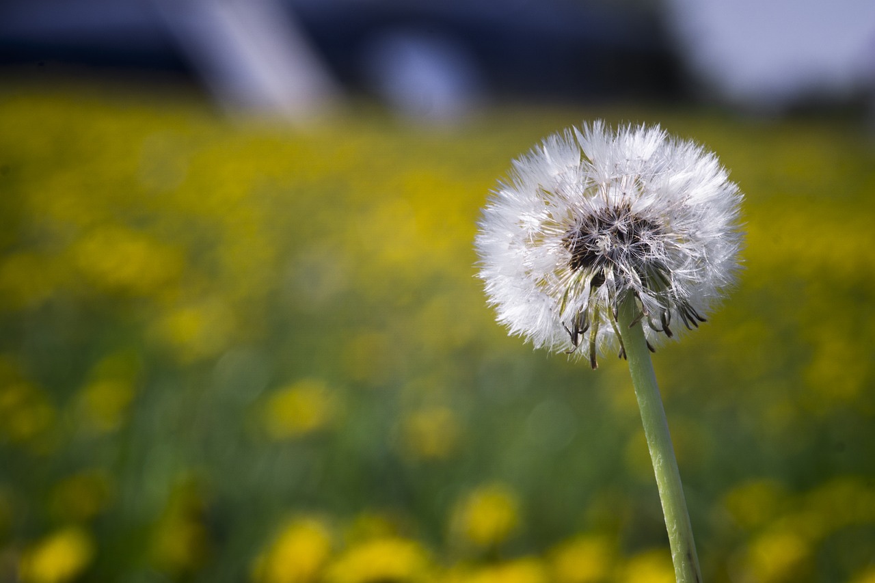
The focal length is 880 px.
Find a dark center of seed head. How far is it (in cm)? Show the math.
Location: (609, 240)
Endpoints: (569, 251), (658, 227)
Span in pixels = √((658 − 569)² + (251 − 227)²) = 92 px
Actual span ≈ 1.7 cm
Depth = focal length × actual span / span in pixels = 880 × 1.7 / 92 = 16.3 cm
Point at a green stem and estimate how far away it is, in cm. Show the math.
Location: (660, 446)
Endpoints: (625, 302), (691, 580)
Span in pixels = √((691 − 625)² + (580 − 302)²) = 286 px
Actual span ≈ 4.1 cm
Depth = focal length × actual span / span in pixels = 880 × 4.1 / 286 = 12.6 cm
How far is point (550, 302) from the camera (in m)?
0.165
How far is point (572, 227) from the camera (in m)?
0.168
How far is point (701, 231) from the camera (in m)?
0.161
